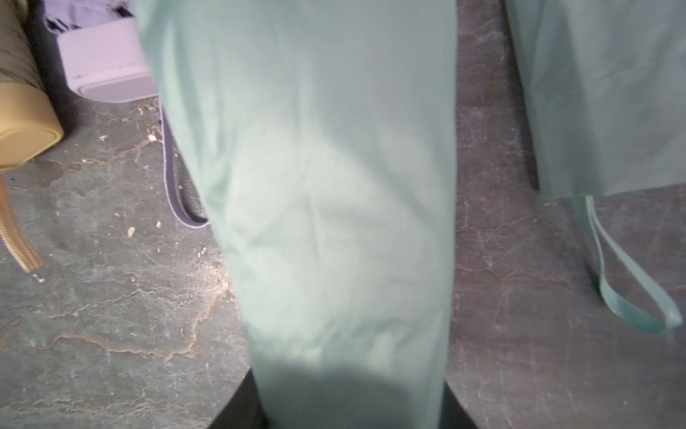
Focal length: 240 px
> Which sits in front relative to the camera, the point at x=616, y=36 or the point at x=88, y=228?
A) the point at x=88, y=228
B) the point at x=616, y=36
B
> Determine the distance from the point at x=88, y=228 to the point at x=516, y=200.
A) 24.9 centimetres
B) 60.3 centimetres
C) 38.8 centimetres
A
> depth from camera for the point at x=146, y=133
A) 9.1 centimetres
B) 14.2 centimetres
B
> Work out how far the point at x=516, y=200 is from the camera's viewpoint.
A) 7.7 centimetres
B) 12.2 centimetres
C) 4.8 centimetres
B
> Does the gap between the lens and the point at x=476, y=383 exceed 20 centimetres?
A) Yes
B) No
B
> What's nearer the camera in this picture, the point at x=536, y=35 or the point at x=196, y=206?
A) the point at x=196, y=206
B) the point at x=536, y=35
B
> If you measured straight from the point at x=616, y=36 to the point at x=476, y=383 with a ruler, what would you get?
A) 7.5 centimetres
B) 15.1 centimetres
B
